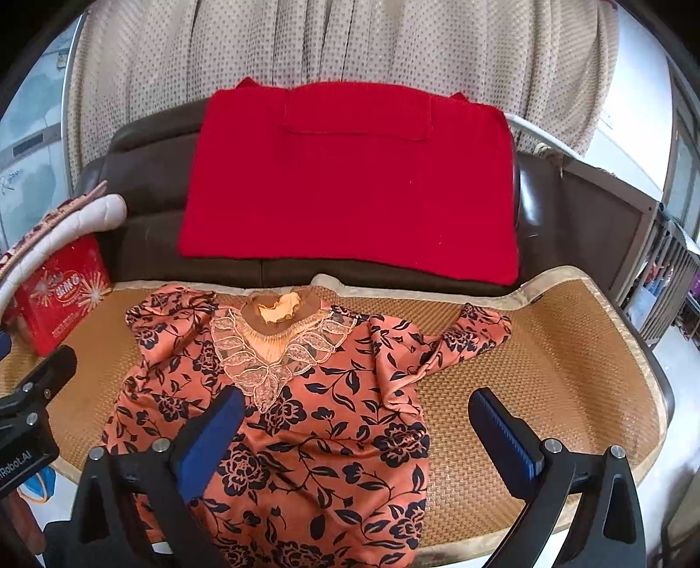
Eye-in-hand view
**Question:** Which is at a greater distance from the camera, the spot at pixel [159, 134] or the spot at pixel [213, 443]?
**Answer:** spot at pixel [159, 134]

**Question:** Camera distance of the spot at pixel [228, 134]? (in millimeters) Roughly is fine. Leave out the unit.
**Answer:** 547

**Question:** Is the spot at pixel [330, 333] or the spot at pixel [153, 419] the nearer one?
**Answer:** spot at pixel [153, 419]

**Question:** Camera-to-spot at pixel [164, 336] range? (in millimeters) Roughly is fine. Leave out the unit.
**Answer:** 357

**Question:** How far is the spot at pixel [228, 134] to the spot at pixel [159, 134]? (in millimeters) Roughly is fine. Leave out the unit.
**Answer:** 281

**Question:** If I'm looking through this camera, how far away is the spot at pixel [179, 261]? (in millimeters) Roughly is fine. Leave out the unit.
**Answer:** 586

